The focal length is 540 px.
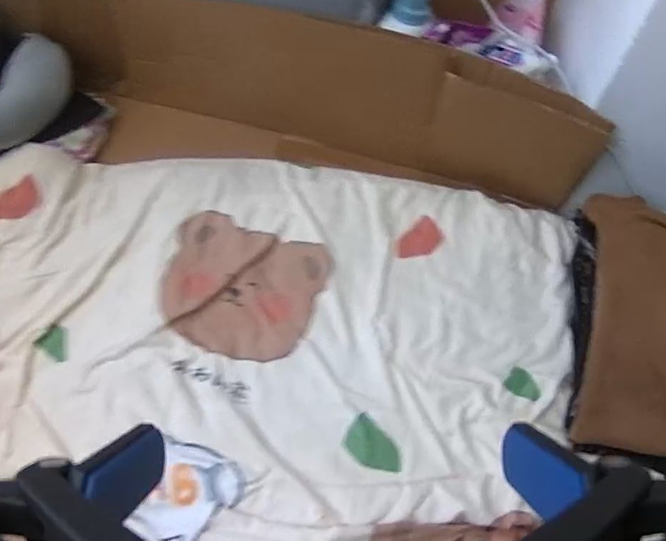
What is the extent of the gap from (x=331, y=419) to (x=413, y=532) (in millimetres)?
161

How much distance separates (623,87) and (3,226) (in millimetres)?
848

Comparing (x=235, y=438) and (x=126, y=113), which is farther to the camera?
(x=126, y=113)

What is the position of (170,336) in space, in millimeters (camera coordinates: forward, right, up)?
(614, -198, -79)

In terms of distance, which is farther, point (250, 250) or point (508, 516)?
point (250, 250)

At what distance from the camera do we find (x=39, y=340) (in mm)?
584

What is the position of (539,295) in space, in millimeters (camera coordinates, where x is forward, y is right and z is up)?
(691, 287, -32)

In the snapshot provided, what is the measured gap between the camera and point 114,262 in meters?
0.651

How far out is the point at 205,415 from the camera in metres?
0.571

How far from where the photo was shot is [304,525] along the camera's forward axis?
51.3 cm

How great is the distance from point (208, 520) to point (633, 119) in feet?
2.423

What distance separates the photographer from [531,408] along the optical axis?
1.993ft

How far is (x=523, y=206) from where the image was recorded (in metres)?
0.786

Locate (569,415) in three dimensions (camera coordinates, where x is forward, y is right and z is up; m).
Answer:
(0.600, 0.301, -0.180)

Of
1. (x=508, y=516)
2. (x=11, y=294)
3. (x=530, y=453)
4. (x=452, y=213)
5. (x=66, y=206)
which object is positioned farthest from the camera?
(x=452, y=213)

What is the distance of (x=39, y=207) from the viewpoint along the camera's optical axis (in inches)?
25.29

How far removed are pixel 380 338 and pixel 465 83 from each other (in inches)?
13.47

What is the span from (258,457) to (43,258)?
1.268 feet

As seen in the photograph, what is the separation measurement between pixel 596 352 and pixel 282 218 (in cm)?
44.3

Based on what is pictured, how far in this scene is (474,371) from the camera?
63.3 centimetres

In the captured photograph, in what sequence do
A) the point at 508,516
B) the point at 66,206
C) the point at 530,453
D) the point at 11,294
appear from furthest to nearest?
1. the point at 66,206
2. the point at 11,294
3. the point at 508,516
4. the point at 530,453

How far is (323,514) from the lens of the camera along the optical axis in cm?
52.0

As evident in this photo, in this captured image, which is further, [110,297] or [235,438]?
[110,297]
